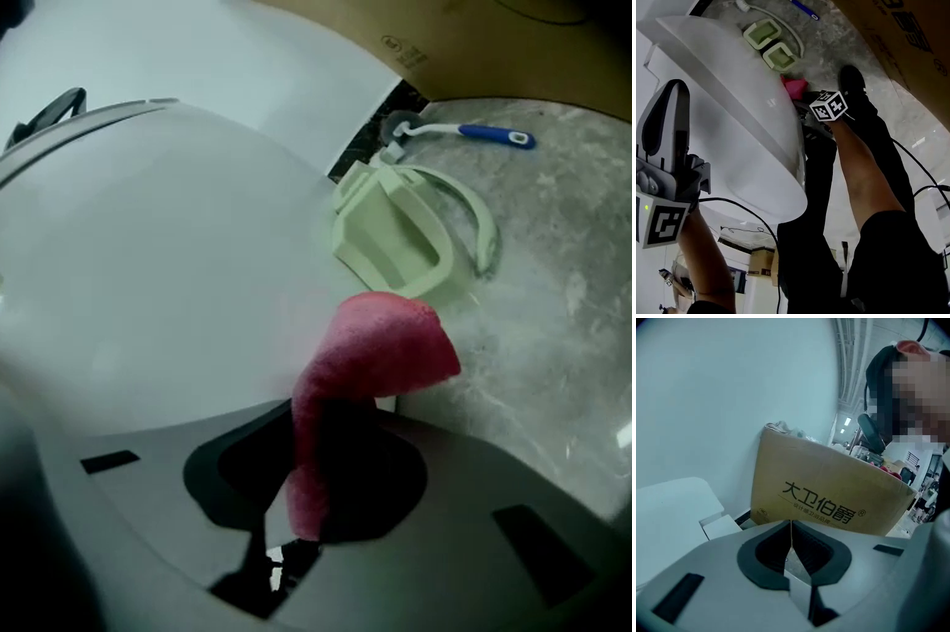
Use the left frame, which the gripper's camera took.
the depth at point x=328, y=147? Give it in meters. 0.397 m or so.
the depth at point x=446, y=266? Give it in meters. 0.130 m or so.
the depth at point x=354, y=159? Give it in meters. 0.416 m or so.
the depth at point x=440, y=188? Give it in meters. 0.203 m or so.
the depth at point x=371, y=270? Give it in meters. 0.176 m or so.
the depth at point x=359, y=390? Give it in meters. 0.099 m or so.
